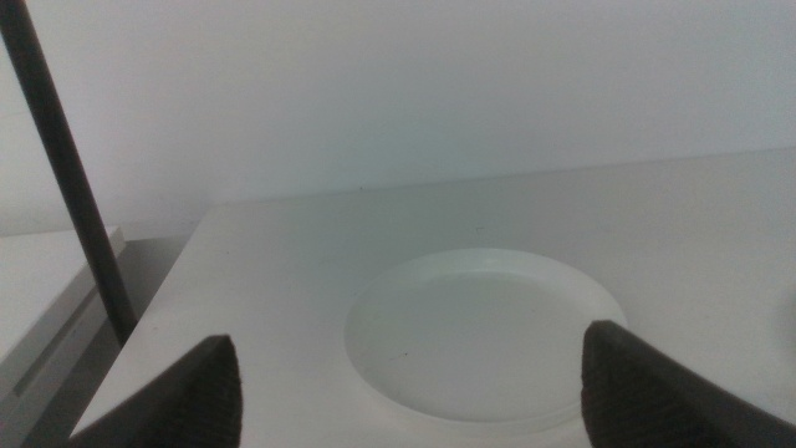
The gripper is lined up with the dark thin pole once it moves 24.1 centimetres to the left and 5.3 centimetres up.
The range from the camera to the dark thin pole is 35.2 centimetres.
